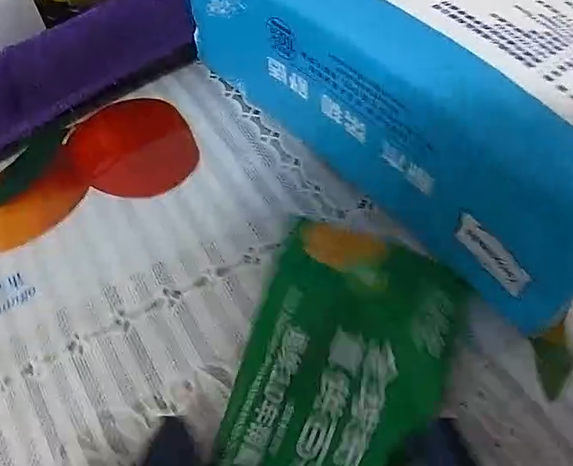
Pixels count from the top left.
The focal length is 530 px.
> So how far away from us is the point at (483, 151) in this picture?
The point at (483, 151) sits about 10.6 cm away.
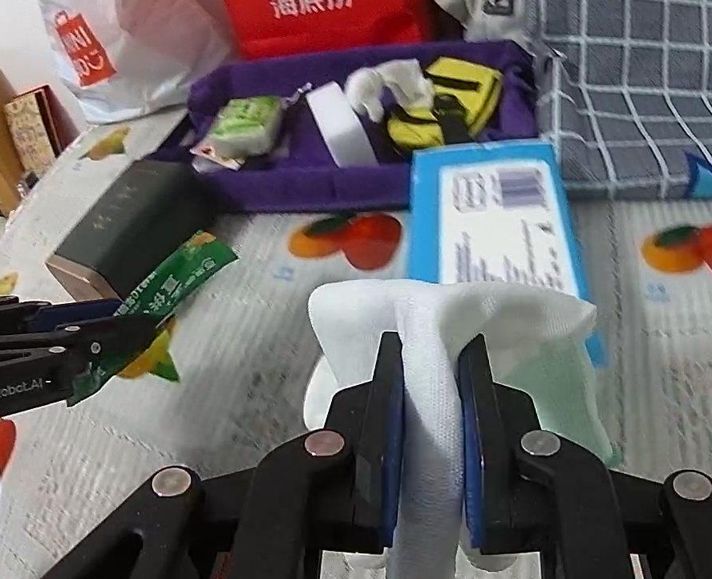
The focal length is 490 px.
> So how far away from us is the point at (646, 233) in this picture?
The point at (646, 233) sits about 28.4 cm away.
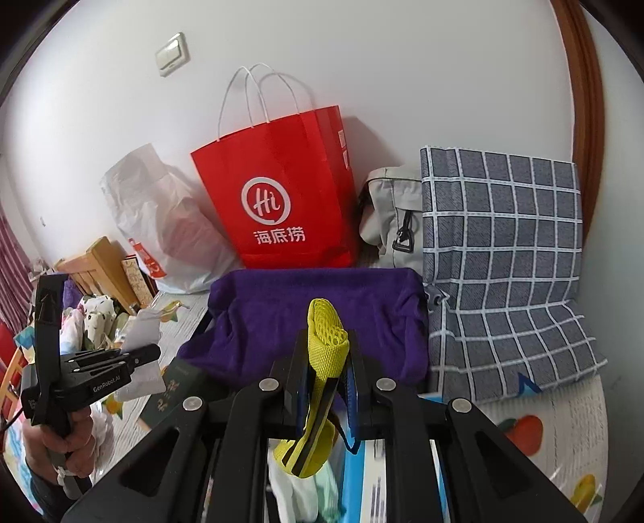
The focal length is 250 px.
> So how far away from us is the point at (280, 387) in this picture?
The point at (280, 387) sits about 7.1 cm away.
